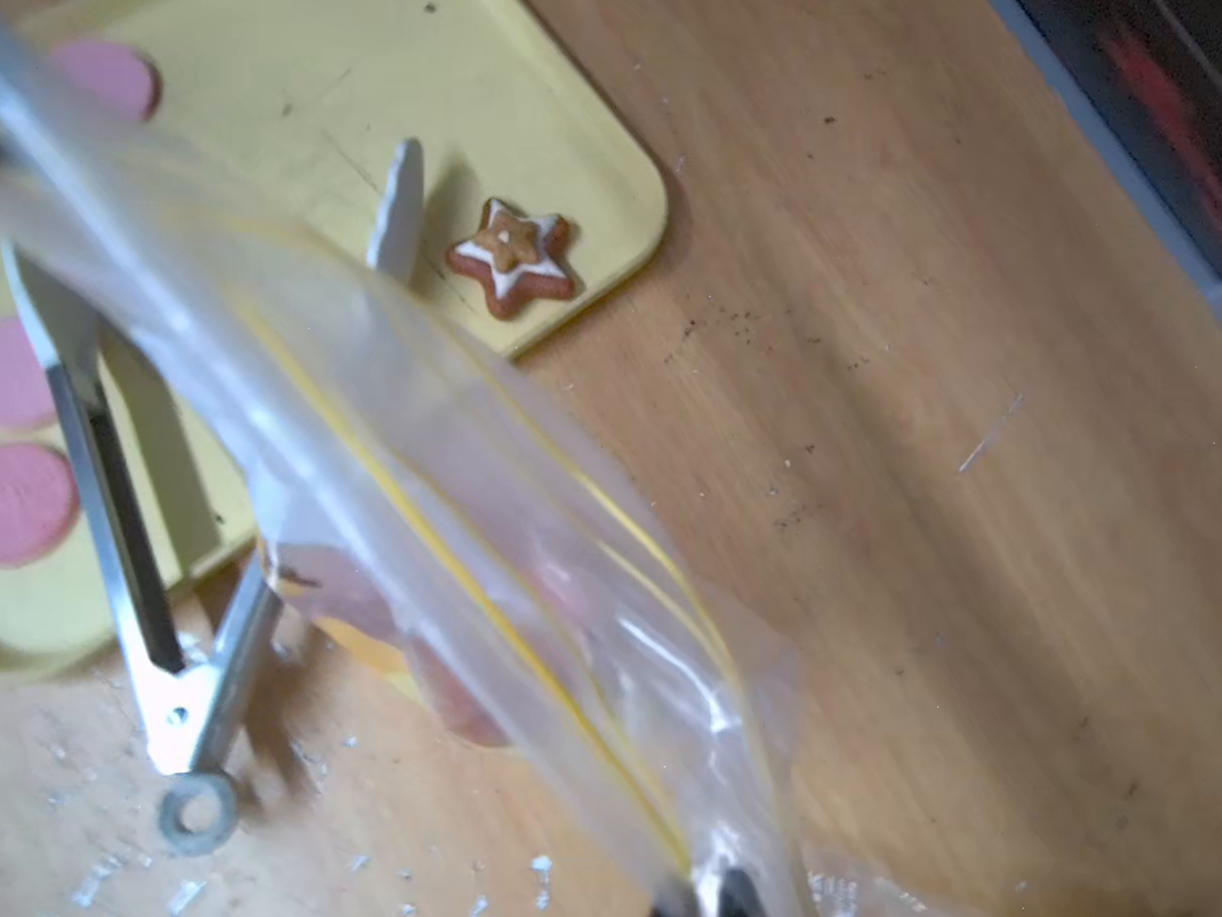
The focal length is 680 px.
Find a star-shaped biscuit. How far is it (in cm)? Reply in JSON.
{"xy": [512, 251], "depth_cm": 27.4}
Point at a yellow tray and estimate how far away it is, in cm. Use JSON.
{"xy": [331, 41], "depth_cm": 30.1}
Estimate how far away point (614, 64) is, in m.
0.320
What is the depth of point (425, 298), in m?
0.280
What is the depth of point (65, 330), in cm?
23.6
